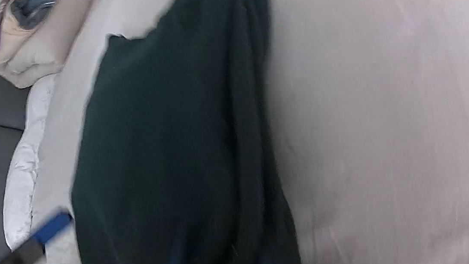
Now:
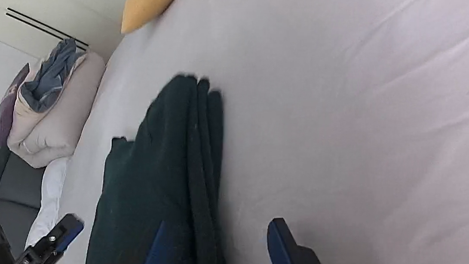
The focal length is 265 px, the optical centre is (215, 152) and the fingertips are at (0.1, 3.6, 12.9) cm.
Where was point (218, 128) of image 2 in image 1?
[265, 19]
